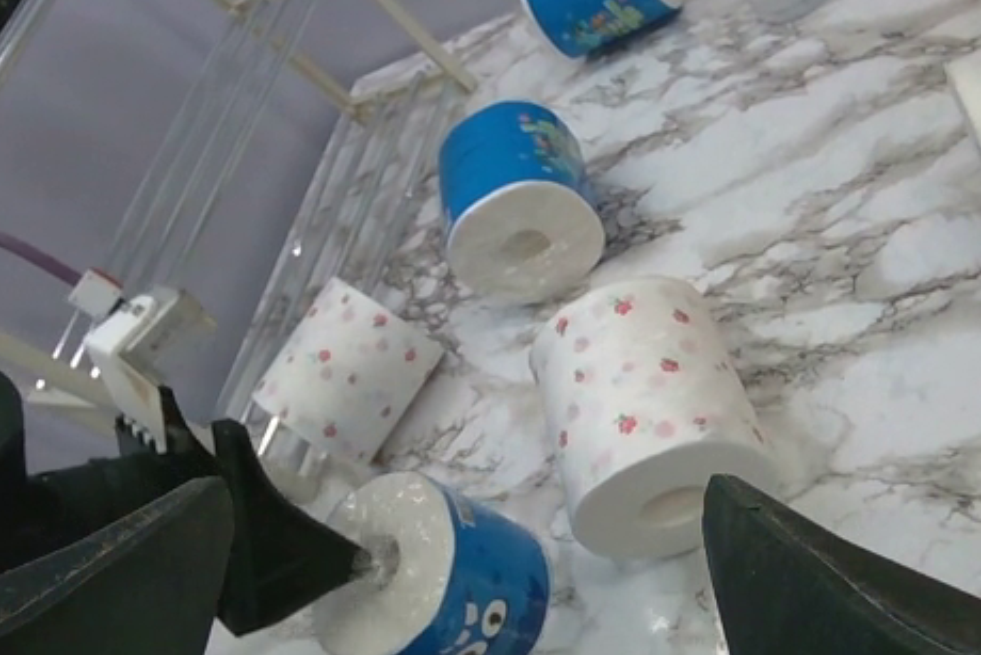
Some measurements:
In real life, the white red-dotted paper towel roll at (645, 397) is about fifteen centimetres long.
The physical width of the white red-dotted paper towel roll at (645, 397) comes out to ten centimetres.
